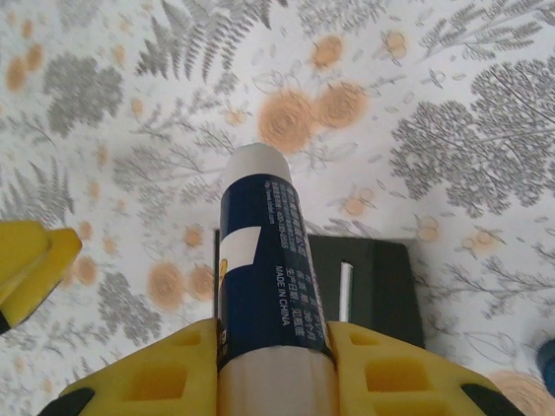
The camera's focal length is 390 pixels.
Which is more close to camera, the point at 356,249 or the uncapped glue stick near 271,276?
The uncapped glue stick near 271,276
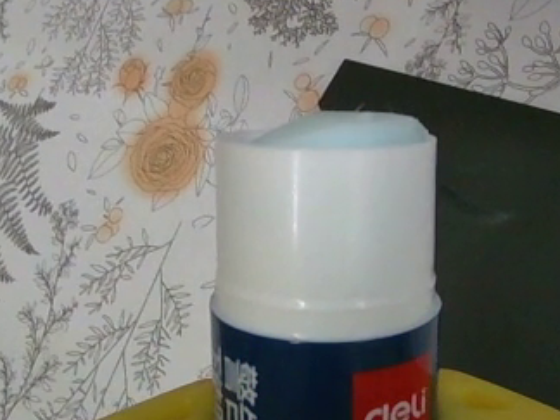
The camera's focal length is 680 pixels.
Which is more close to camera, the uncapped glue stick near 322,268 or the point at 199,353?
The uncapped glue stick near 322,268
